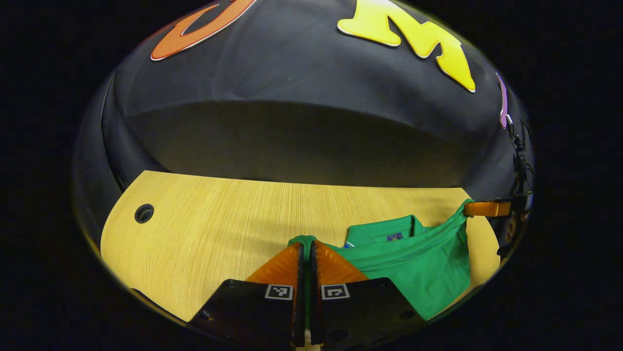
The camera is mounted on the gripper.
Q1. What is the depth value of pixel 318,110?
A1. about 0.206 metres

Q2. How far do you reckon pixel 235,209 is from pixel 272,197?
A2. about 0.066 metres

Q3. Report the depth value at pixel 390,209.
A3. about 0.273 metres

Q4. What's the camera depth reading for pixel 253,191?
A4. about 0.259 metres

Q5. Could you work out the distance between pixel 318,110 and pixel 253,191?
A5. about 0.184 metres

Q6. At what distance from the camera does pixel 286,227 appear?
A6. about 0.217 metres

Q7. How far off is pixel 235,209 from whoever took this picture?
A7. about 0.225 metres

